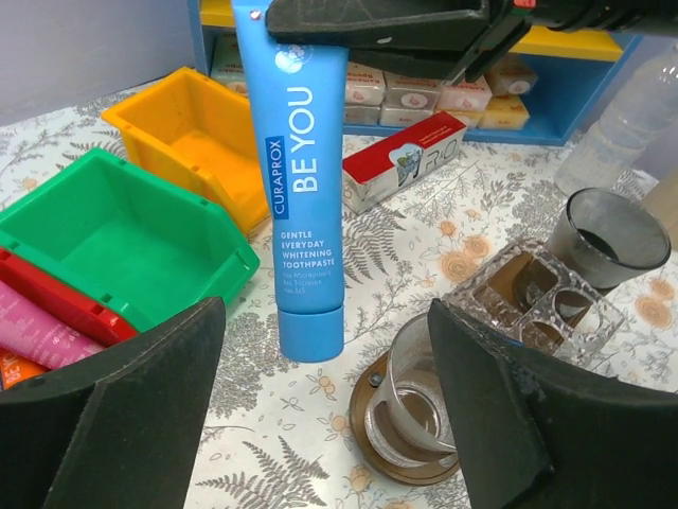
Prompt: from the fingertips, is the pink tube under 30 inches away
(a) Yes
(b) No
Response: (a) Yes

